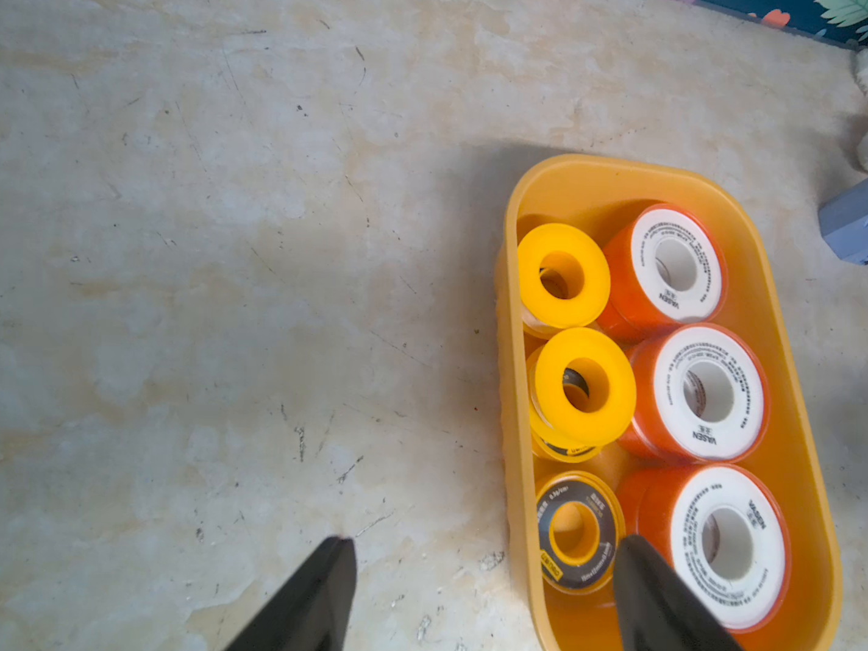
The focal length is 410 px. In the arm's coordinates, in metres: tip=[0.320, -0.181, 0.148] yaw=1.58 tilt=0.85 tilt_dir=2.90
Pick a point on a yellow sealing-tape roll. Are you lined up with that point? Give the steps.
Yellow sealing-tape roll: at (561, 256)
Where the gripper would land, going straight down: (424, 513)
Offset right in the image ~ 0.064 m
Offset up in the image ~ 0.127 m
Image right, in the arm's axes = (cos(yaw), sin(yaw)) = (cos(1.58), sin(1.58)) = (-0.009, 1.000)
Image up, in the arm's axes = (-sin(yaw), cos(yaw)) = (-1.000, -0.009)
Move = offset right * image right + offset up * image up = 0.064 * (-0.009, 1.000) + 0.127 * (-1.000, -0.009) = (-0.128, 0.063) m
Goal = tip + move = (0.320, -0.181) + (-0.128, 0.063) = (0.192, -0.118) m
Distance to move = sqrt((-0.128)**2 + 0.063**2) = 0.143 m
Lined up (within 0.02 m)? 0.143 >= 0.02, so no
